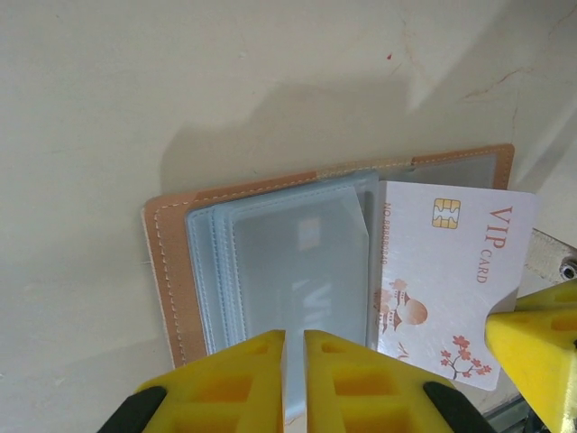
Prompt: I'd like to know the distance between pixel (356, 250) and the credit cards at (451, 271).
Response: 3.7 cm.

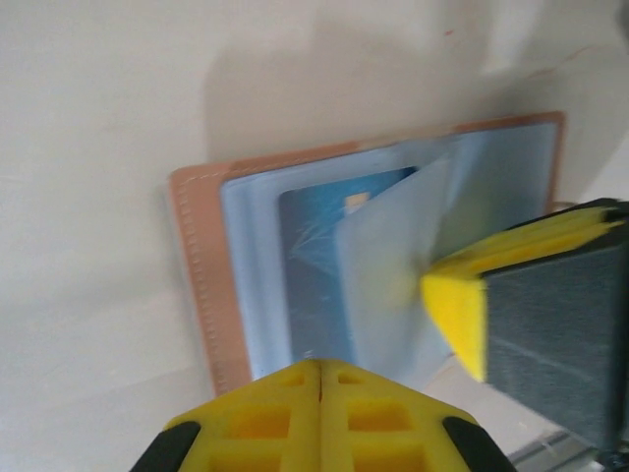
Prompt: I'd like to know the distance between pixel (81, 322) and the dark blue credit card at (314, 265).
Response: 7.1 cm.

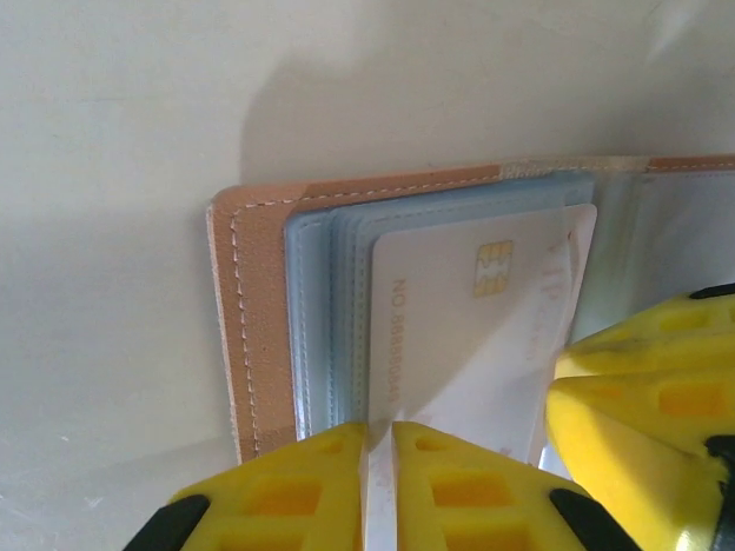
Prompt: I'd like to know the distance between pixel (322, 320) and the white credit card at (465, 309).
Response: 3.0 cm.

